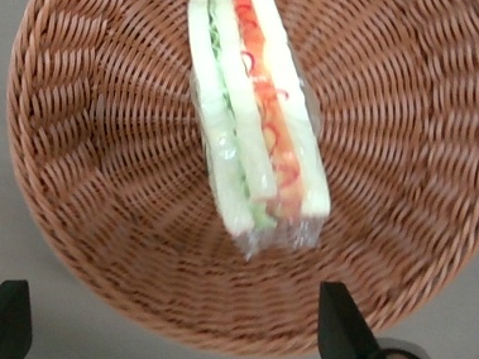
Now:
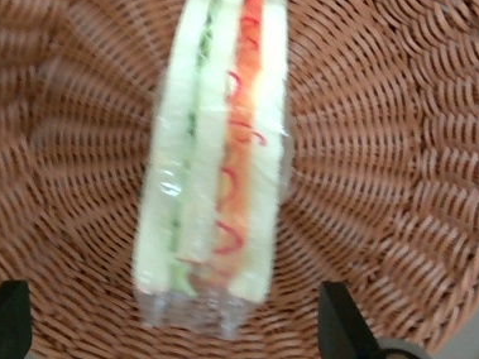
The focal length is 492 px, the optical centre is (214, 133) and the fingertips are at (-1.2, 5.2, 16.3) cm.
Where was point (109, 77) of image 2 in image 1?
[147, 95]
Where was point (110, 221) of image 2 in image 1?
[190, 212]
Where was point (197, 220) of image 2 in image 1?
[258, 168]
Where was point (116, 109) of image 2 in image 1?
[162, 118]
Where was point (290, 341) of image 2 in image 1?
[372, 260]
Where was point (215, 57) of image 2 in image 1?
[226, 45]
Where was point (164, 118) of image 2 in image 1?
[205, 104]
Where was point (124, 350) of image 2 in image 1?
[238, 312]
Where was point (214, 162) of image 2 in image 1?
[254, 122]
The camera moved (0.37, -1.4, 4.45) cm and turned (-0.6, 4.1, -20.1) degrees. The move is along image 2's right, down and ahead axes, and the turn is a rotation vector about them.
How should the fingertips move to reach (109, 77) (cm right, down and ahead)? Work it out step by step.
In image 1: (147, 95)
Lens distortion: small
Corrected for the turn = (147, 95) rotated by (0.6, -4.1, 20.1) degrees = (130, 62)
Disparity in x = 130 − 109 = 21 px
Pixels from centre = 130 − 214 = -84 px
Depth = (focal length × move right − pixels from centre × move ahead) / disparity = (492 × 0.37 − (-84) × 4.45) / 21 = (182.04 − (-373.8)) / 21 = 555.84 / 21 = 26.5 cm
Right of the camera = (x − centre x) × depth / focal length = (109 − 214) × 26.5 / 492 = -5.7 cm
Down from the camera = (y − centre y) × depth / focal length = (77 − 133) × 26.5 / 492 = -3.0 cm
From the fingertips = (right, down, depth) − fingertips = (-5.7, -3.0, 26.5) − (-1.2, 5.2, 16.3) = (-4.5, -8.2, 10.2) cm
Between the fingers? no
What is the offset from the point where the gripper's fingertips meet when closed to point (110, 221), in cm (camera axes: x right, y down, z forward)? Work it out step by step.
In image 1: (190, 212)
Lens distortion: small
Corrected for the turn = (190, 212) rotated by (0.6, -4.1, 20.1) degrees = (130, 188)
Disparity in y = 188 − 221 = -33 px
Pixels from centre = 188 − 133 = 55 px
Depth = (focal length × move down − pixels from centre × move ahead) / disparity = (492 × (-1.4) − 55 × 4.45) / (-33) = (-688.8 − 244.75) / (-33) = -933.55 / (-33) = 28.3 cm
Right of the camera = (x − centre x) × depth / focal length = (110 − 214) × 28.3 / 492 = -6.0 cm
Down from the camera = (y − centre y) × depth / focal length = (221 − 133) × 28.3 / 492 = 5.1 cm
From the fingertips = (right, down, depth) − fingertips = (-6.0, 5.1, 28.3) − (-1.2, 5.2, 16.3) = (-4.8, -0.1, 12.0) cm
Between the fingers? no
